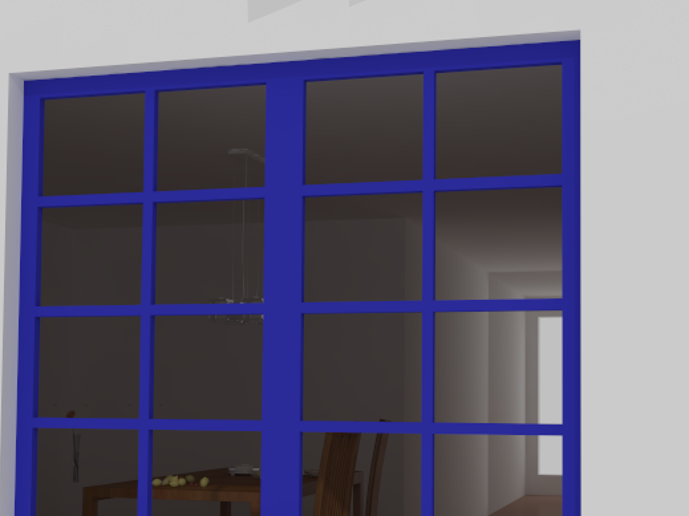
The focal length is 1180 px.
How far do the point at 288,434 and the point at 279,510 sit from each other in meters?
0.22

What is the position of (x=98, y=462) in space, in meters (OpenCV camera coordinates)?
(-1.90, 1.58, 9.07)

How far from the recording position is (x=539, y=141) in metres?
6.07

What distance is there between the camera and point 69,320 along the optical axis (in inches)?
364

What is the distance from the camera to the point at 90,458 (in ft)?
29.8

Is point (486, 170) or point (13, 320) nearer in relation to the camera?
point (13, 320)

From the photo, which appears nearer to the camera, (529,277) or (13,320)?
(13,320)

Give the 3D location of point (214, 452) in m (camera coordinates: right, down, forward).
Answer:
(-0.98, 1.47, 8.81)

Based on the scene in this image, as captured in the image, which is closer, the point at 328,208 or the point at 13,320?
the point at 13,320

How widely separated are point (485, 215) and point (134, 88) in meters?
5.16

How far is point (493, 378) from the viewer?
12328 mm

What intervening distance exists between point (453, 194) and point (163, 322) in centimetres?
268

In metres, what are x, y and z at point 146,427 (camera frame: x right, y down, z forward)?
(-0.58, 0.50, 3.44)

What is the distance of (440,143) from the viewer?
20.2 feet

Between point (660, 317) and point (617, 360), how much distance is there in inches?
6.0

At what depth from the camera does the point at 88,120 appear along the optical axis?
18.8 ft

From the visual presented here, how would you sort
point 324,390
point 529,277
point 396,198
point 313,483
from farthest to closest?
point 529,277 > point 324,390 > point 396,198 > point 313,483

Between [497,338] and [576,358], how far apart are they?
9.59 metres

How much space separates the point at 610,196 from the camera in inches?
121

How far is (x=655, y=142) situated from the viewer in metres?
3.05

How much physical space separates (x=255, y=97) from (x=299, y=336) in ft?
7.08

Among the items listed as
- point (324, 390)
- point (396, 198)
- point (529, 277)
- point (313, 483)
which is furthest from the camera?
point (529, 277)

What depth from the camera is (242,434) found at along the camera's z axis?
28.8 ft
